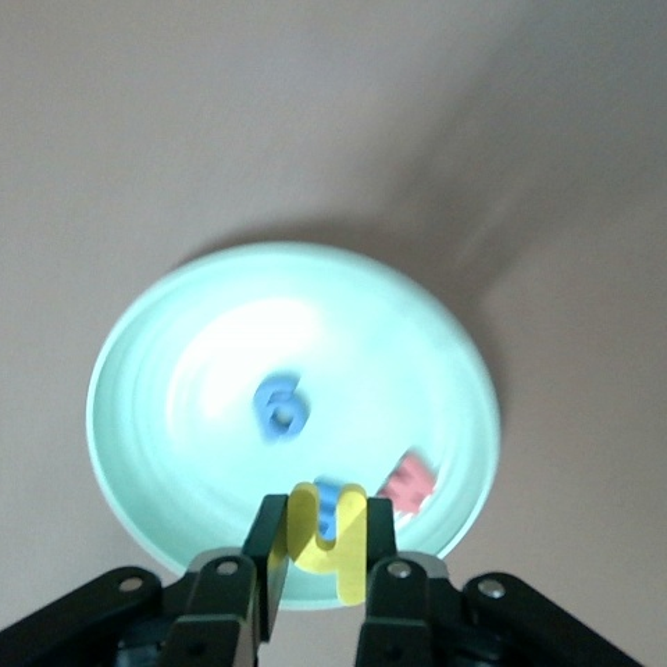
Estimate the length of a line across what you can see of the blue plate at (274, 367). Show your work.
Actual span ~ 19.3 cm
Opposite edges: (86, 416), (494, 390)
Apparent span = sqrt((494 - 86)**2 + (416 - 390)**2) = 409 px
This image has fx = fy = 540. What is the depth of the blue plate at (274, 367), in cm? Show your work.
Distance from the camera = focal length * actual span / apparent span = 540 * 19.3 / 409 = 25.5 cm
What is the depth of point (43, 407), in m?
0.287
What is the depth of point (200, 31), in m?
0.222
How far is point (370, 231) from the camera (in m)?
0.249
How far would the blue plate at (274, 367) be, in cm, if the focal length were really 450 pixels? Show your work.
Distance from the camera = focal length * actual span / apparent span = 450 * 19.3 / 409 = 21.2 cm
